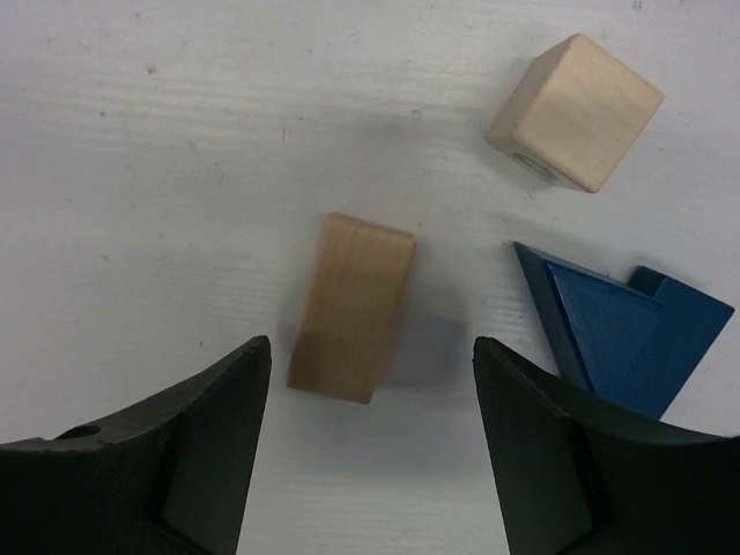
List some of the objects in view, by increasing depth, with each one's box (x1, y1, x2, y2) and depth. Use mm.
1. wooden cube: [486, 35, 664, 192]; 114 mm
2. blue arrow-shaped block: [515, 243, 734, 420]; 137 mm
3. rectangular wooden block: [288, 214, 416, 404]; 143 mm

